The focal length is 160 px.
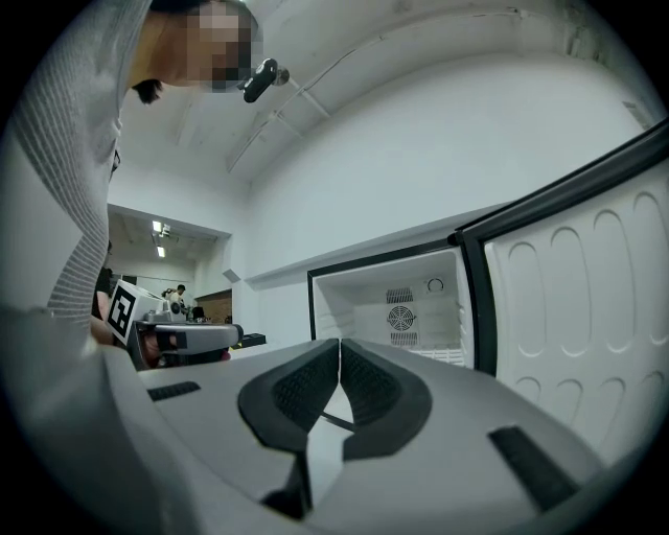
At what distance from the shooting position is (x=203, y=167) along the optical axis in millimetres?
1739

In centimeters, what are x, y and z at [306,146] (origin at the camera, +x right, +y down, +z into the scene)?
(-38.1, -136.5, 160.7)

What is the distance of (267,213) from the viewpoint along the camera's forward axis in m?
1.861

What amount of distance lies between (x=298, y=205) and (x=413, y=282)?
1.355 m

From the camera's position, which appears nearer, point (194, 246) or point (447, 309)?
point (447, 309)

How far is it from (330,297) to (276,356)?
431 millimetres

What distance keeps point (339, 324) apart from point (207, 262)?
4.497 meters

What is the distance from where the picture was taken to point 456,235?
0.229 meters

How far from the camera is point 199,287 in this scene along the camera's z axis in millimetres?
3698

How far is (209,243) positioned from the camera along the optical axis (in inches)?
139.77

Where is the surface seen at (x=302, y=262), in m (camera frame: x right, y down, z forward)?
(-0.324, 0.004, 1.382)

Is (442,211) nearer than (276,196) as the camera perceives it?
Yes

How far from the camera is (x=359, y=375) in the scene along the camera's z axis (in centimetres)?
8.1

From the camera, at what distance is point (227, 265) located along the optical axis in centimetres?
199.7

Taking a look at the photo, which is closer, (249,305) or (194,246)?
(249,305)

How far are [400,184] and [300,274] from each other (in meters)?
1.134

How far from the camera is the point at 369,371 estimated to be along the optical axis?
7.3cm

